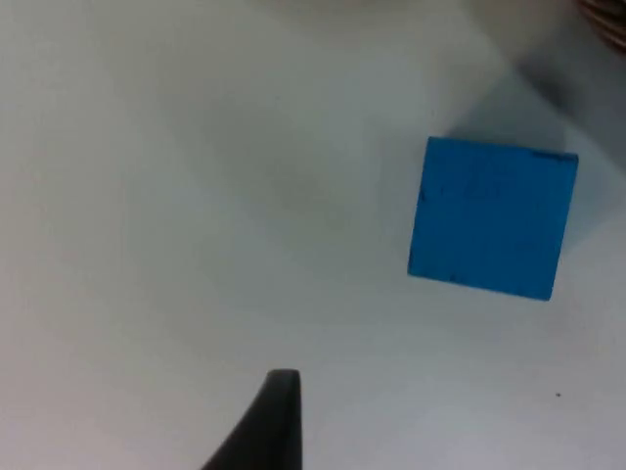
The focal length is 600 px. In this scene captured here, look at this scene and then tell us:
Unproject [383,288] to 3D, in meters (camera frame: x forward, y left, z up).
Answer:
(0.265, -0.030, -0.019)

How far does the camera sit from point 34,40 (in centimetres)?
30.2

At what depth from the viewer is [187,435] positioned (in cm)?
30.9

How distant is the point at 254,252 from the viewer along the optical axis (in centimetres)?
28.2

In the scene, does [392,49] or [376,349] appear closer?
[392,49]

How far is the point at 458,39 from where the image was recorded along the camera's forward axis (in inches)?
9.51

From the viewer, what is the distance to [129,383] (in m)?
0.315

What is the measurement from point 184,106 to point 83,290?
111 millimetres

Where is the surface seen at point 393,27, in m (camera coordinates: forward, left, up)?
(0.248, -0.032, 0.090)

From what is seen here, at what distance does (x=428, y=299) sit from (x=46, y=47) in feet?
0.732

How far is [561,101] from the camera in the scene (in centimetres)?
23.3

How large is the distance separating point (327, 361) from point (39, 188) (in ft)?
0.571

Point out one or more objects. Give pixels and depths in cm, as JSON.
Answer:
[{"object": "blue cube", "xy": [492, 218], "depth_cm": 20.1}]

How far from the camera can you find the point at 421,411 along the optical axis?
0.881 feet

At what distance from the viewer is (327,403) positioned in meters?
0.282

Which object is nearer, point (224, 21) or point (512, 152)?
point (512, 152)

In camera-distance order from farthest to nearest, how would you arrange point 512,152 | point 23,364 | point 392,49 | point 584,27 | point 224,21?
point 23,364 → point 224,21 → point 392,49 → point 584,27 → point 512,152

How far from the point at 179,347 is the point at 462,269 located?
0.158m
